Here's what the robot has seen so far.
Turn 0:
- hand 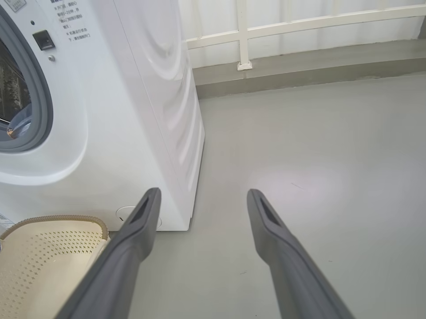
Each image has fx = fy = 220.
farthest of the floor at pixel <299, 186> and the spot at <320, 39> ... spot at <320, 39>
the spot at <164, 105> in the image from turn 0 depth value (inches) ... 15.3
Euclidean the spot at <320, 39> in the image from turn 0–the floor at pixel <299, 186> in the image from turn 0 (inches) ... 35.2
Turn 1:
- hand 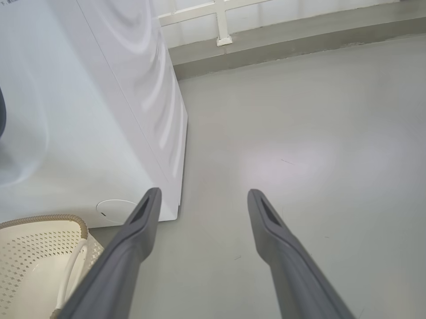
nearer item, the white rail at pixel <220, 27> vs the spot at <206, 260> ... spot at <206, 260>
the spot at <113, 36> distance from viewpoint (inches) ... 11.1
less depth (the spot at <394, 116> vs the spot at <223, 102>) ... spot at <394, 116>
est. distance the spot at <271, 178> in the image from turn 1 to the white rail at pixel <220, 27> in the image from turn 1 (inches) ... 30.7
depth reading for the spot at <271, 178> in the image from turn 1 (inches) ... 20.1
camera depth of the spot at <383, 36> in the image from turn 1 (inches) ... 33.6
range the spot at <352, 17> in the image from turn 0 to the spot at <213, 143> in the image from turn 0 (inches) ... 32.7
